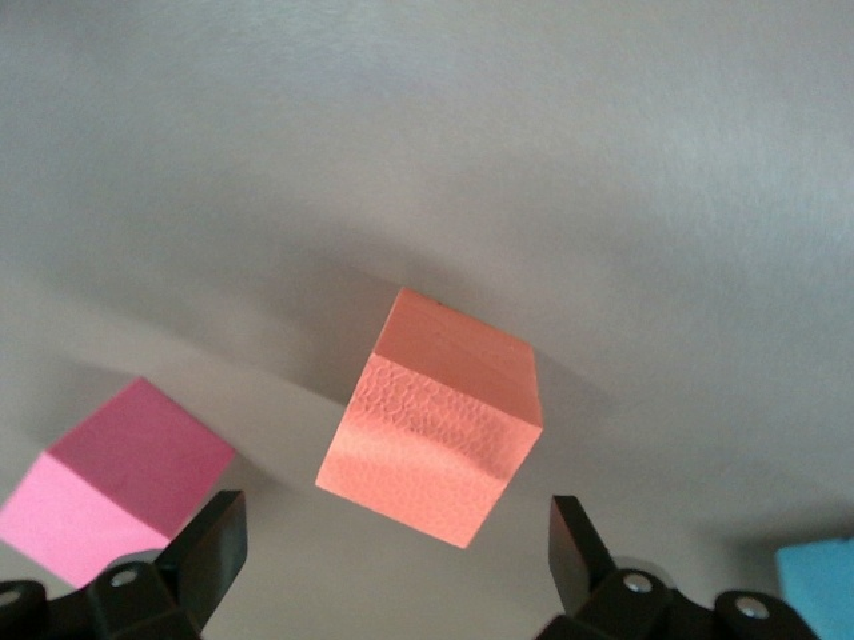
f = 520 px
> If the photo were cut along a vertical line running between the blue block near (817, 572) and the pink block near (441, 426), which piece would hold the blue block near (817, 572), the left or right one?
right
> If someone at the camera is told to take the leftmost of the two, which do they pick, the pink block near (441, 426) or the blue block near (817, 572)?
the pink block
